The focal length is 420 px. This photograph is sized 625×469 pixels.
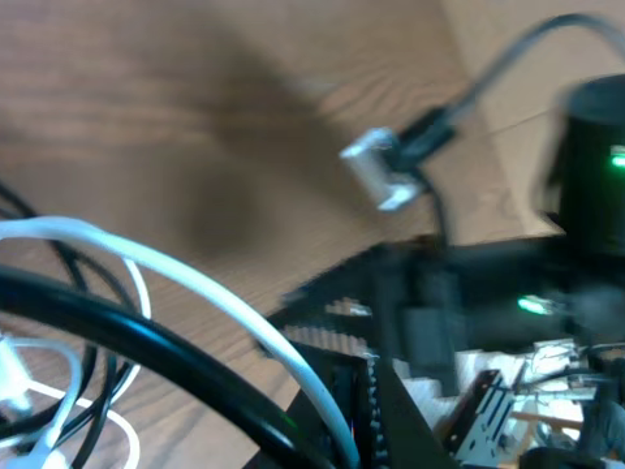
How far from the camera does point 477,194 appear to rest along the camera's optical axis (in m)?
0.714

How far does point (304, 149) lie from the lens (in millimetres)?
433

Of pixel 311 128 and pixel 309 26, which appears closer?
pixel 311 128

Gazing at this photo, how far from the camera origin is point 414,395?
0.461 metres

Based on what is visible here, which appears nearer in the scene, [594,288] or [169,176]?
[594,288]

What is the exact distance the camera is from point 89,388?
0.256m

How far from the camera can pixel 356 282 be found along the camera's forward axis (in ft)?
0.633

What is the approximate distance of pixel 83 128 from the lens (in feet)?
0.947

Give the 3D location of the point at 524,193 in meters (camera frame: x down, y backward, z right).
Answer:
(-0.086, -0.846, 0.443)

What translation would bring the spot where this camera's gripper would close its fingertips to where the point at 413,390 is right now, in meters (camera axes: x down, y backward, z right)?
(0.139, -0.367, 0.104)

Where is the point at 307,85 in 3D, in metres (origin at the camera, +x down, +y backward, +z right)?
(-0.161, -0.460, -0.004)

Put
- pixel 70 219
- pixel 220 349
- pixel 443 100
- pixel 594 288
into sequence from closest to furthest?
1. pixel 594 288
2. pixel 70 219
3. pixel 220 349
4. pixel 443 100

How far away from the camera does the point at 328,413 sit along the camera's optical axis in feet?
0.233

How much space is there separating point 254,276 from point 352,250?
0.430 feet

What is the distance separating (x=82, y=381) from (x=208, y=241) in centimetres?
12.6

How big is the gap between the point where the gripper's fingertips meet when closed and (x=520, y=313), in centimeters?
13.4

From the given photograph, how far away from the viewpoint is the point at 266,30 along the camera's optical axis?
433 millimetres

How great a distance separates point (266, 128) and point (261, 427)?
368mm

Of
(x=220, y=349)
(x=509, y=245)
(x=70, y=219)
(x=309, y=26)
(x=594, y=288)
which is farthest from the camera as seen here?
(x=309, y=26)

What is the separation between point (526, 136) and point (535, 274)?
0.733 metres

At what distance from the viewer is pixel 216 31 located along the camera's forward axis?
38.7 cm

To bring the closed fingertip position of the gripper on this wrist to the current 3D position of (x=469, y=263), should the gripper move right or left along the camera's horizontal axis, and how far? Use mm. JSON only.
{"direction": "right", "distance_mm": 70}

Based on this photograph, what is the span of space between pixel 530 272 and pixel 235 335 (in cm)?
22.0

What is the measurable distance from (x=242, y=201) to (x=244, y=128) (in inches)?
2.73

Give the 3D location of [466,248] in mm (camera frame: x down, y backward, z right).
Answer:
(7, -216, 81)

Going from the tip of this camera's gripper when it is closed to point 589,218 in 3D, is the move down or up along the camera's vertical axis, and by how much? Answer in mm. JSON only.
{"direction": "up", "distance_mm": 41}

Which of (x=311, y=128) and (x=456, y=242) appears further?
(x=456, y=242)
